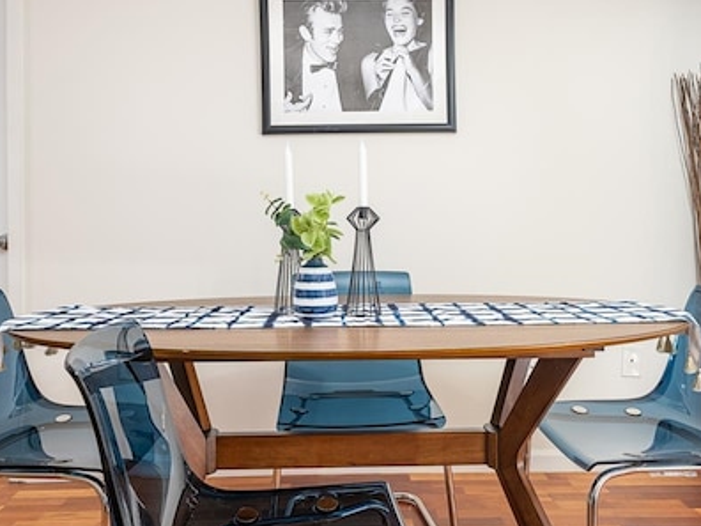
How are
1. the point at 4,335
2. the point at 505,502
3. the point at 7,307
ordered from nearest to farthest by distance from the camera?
1. the point at 4,335
2. the point at 7,307
3. the point at 505,502

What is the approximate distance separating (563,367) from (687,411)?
0.56m

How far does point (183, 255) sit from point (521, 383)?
143 centimetres

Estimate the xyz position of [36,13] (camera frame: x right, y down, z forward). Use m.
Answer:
(-1.19, -0.94, 2.65)

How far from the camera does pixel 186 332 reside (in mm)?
1531

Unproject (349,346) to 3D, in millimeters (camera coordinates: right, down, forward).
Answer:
(-2, 159, 1369)

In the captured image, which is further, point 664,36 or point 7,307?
point 664,36

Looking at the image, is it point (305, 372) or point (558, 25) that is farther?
point (558, 25)

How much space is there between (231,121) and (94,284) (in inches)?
32.0

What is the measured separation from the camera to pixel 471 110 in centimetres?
272

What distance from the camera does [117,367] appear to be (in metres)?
0.99

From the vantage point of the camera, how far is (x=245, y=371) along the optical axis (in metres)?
2.76

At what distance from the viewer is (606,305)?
1918 millimetres

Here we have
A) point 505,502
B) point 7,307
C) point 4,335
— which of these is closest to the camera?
point 4,335

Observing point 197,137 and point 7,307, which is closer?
point 7,307

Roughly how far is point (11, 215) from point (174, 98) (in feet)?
2.46

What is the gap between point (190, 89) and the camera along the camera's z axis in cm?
269

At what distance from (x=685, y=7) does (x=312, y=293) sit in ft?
6.70

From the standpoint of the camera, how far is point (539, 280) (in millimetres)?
2771

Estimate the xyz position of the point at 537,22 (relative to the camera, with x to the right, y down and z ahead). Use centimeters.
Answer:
(72, -93, 271)

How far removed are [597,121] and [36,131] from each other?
2157mm

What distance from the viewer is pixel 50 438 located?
5.80 ft

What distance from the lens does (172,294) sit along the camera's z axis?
274cm
